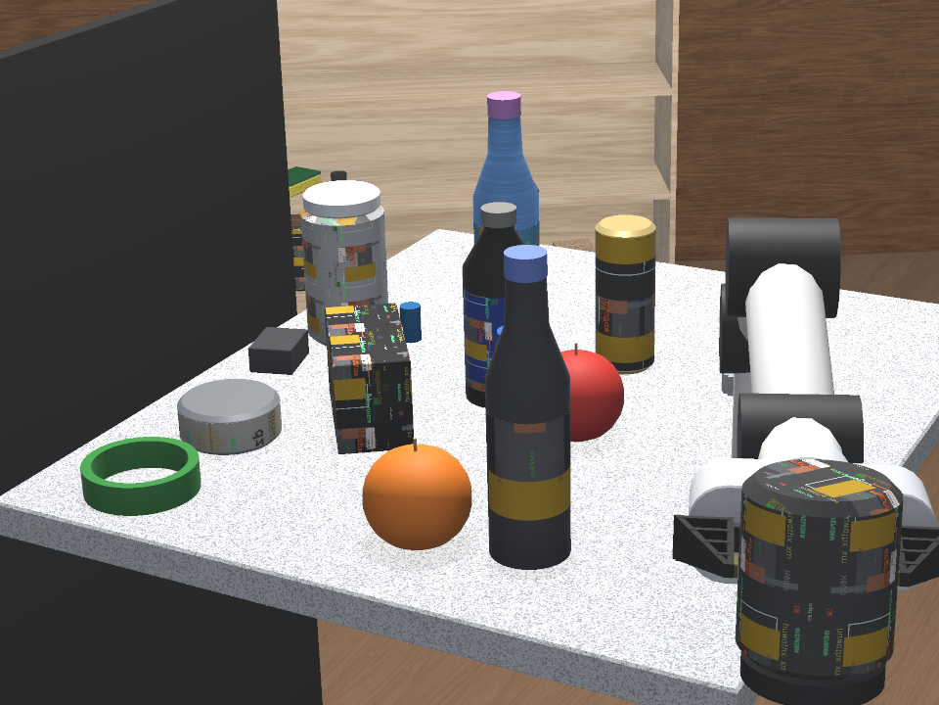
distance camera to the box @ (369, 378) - 1.52m
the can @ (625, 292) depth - 1.65m
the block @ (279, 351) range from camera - 1.69m
